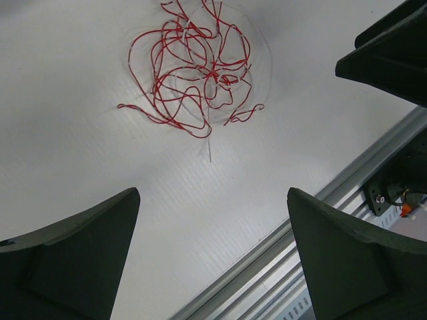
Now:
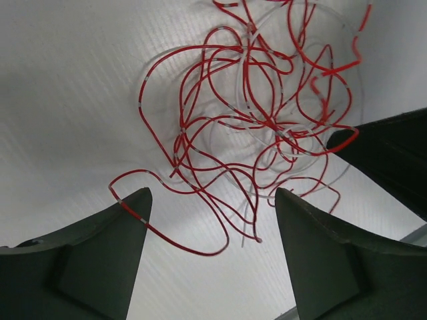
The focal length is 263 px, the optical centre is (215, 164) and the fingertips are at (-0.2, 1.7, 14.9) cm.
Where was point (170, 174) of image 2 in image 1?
[152, 110]
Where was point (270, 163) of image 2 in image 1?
[215, 94]
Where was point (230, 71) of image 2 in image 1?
[179, 43]
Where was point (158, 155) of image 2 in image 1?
[143, 98]
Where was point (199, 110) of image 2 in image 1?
[165, 70]
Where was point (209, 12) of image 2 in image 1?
[161, 14]
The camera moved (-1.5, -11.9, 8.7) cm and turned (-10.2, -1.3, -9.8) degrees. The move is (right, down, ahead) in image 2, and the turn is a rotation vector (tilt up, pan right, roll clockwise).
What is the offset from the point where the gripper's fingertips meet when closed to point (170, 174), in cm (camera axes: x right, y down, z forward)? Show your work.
Same point in image 1: (152, 110)
Lens distortion: small
With the camera's turn undone = (152, 110) rotated by (10.2, 1.3, 9.8) degrees = (170, 49)
Shift in y = 49 - 174 = -125 px
Pixels from centre = 49 - 164 = -115 px
Depth = (focal length · move down - pixels from centre · move ahead) / shift = (263 · (-11.9) - (-115) · 8.7) / (-125) = (-3129.7 - (-1000.5)) / (-125) = -2129.2 / (-125) = 17.0 cm
Right of the camera = (x - centre x) · depth / focal length = (170 - 215) · 17.0 / 263 = -2.9 cm
Down from the camera = (y - centre y) · depth / focal length = (174 - 164) · 17.0 / 263 = 0.6 cm
Offset = (right, down, depth) - fingertips = (-2.9, 0.6, 17.0) - (-0.2, 1.7, 14.9) = (-2.7, -1.1, 2.1) cm
Would closing now pinch that exact spot? no
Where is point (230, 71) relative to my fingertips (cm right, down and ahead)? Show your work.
Same point in image 1: (179, 43)
Lens distortion: small
With the camera's turn undone = (179, 43) rotated by (10.2, 1.3, 9.8) degrees = (209, -24)
Shift in y = -24 - 71 = -95 px
Pixels from centre = -24 - 164 = -188 px
Depth = (focal length · move down - pixels from centre · move ahead) / shift = (263 · (-11.9) - (-188) · 8.7) / (-95) = (-3129.7 - (-1635.6)) / (-95) = -1494.1 / (-95) = 15.7 cm
Right of the camera = (x - centre x) · depth / focal length = (230 - 215) · 15.7 / 263 = 0.9 cm
Down from the camera = (y - centre y) · depth / focal length = (71 - 164) · 15.7 / 263 = -5.6 cm
Offset = (right, down, depth) - fingertips = (0.9, -5.6, 15.7) - (-0.2, 1.7, 14.9) = (1.1, -7.3, 0.8) cm
Would closing now pinch that exact spot? no
